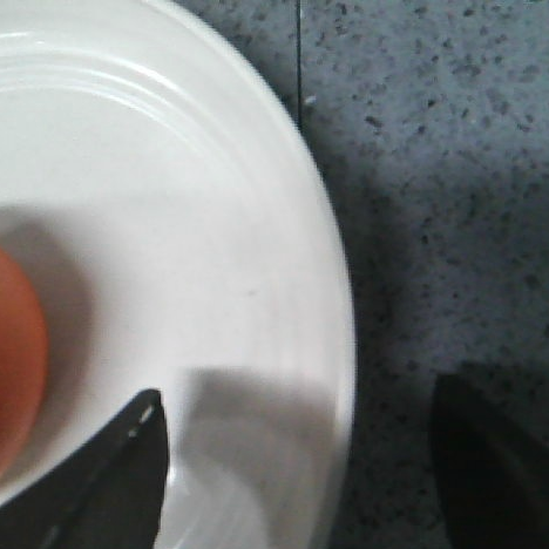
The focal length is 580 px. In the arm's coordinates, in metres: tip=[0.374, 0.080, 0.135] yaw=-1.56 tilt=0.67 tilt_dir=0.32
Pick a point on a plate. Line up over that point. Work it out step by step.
Plate: pixel (101, 134)
Going straight down, the gripper lands at: (308, 426)
Offset right in the image ~ -0.056 m
Offset up in the image ~ 0.077 m
Image right, in the arm's axes = (cos(yaw), sin(yaw)) = (cos(-1.56), sin(-1.56)) = (0.011, -1.000)
Image up, in the arm's axes = (-sin(yaw), cos(yaw)) = (1.000, 0.011)
Move = offset right * image right + offset up * image up = -0.056 * (0.011, -1.000) + 0.077 * (1.000, 0.011) = (0.076, 0.057) m
Goal = tip + move = (0.374, 0.080) + (0.076, 0.057) = (0.450, 0.137) m
Distance to move = sqrt(0.076**2 + 0.057**2) = 0.095 m
Lined up before moving (within 0.02 m)? 0.095 >= 0.02, so no
